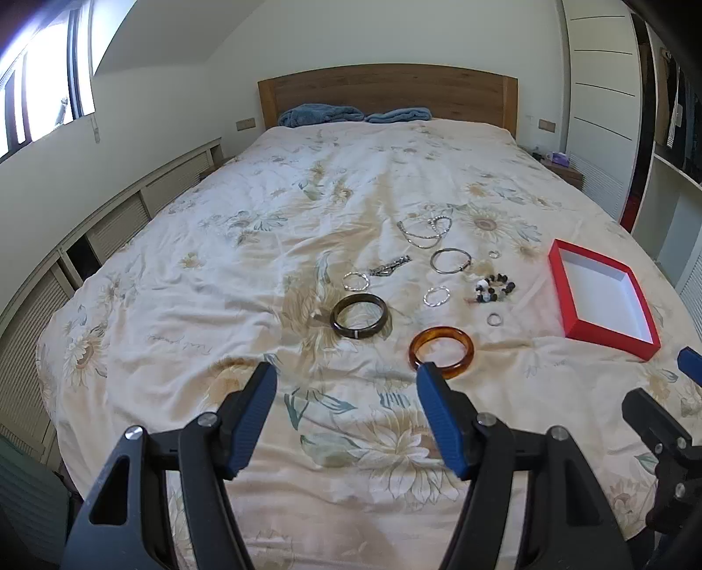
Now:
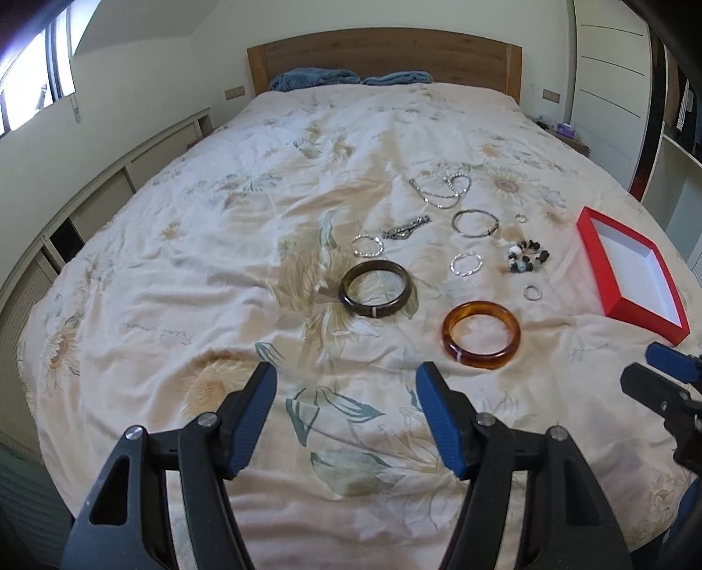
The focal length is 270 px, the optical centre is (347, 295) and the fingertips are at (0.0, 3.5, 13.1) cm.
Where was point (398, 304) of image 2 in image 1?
[376, 329]
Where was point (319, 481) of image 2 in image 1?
[305, 455]
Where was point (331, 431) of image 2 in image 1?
[317, 418]
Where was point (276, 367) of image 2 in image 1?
[278, 371]
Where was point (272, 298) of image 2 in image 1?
[277, 321]
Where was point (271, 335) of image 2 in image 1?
[275, 349]
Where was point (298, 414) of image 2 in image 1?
[293, 404]
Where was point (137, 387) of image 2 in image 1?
[162, 386]
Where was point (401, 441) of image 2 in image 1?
[368, 428]
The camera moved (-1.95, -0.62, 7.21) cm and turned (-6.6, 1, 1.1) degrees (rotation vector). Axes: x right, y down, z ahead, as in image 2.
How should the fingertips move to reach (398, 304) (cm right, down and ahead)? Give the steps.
In image 1: (376, 329)
Lens distortion: small
With the camera's turn undone = (376, 329) rotated by (6.6, -1, -1.1) degrees = (371, 297)
Disparity in x = 371 - 398 = -27 px
Pixels from centre = 371 - 347 = 24 px
Depth = (focal length · move right - pixels from centre · move ahead) / disparity = (270 · (-1.95) - 24 · 7.21) / (-27) = (-526.5 - 173.04) / (-27) = -699.54 / (-27) = 25.9 cm
Right of the camera = (x - centre x) · depth / focal length = (398 - 347) · 25.9 / 270 = 4.9 cm
Down from the camera = (y - centre y) · depth / focal length = (304 - 295) · 25.9 / 270 = 0.9 cm
Offset = (right, down, depth) - fingertips = (4.9, 0.9, 25.9) - (0.0, 3.5, 13.1) = (4.9, -2.6, 12.8) cm
If I closed now, would that point be between the fingertips? no
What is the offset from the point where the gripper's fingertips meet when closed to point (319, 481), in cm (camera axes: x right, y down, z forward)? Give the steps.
In image 1: (305, 455)
Lens distortion: too large to triangulate
Depth ≈ 14.7 cm
Right of the camera ≈ -1.9 cm
Down from the camera ≈ 12.3 cm
Offset = (right, down, depth) - fingertips = (-1.9, 12.3, 14.7) - (0.0, 3.5, 13.1) = (-1.9, 8.8, 1.6) cm
If I closed now, would that point be between the fingertips? no
